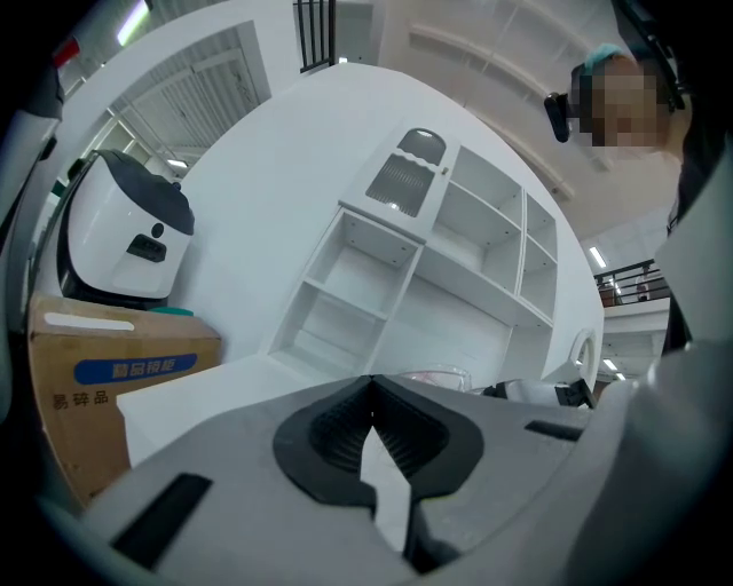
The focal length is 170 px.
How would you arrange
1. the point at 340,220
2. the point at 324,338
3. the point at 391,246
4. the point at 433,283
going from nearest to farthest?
the point at 340,220 < the point at 391,246 < the point at 324,338 < the point at 433,283

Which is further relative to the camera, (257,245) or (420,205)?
(257,245)

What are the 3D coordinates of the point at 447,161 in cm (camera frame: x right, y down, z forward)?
(33.2, -55.0, 59.2)

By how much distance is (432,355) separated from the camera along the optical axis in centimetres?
72.8

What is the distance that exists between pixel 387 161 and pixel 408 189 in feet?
0.477

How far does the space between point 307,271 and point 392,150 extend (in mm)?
577

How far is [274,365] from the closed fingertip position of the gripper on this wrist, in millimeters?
444

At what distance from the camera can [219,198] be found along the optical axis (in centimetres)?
74.3

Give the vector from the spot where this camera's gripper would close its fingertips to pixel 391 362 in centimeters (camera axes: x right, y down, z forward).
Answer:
(8.9, 24.7, 59.4)

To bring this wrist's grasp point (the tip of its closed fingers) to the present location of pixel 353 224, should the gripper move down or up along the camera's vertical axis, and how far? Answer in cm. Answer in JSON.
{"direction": "up", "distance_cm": 28.4}

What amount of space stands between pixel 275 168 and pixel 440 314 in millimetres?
1180

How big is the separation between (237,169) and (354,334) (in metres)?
1.195

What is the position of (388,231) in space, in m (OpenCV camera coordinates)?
(0.064, -0.189, 0.523)

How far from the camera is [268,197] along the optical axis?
2.492 ft

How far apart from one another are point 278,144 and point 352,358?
1.318 meters

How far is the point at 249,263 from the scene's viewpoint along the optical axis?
2.300 ft

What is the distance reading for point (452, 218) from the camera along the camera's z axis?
0.762 metres

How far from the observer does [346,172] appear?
0.818 meters

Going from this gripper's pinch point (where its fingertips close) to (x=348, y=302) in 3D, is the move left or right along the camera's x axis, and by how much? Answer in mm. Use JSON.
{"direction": "left", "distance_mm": 62}

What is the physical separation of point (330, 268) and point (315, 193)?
41.5cm

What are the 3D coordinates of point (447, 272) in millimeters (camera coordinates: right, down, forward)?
(300, -73, 624)

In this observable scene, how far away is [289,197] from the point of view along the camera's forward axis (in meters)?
0.767

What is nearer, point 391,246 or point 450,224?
point 391,246

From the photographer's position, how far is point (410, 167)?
0.570 meters

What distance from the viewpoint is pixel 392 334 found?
2.381ft

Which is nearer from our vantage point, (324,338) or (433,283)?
(324,338)

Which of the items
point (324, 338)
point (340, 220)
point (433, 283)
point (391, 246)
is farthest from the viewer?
point (433, 283)
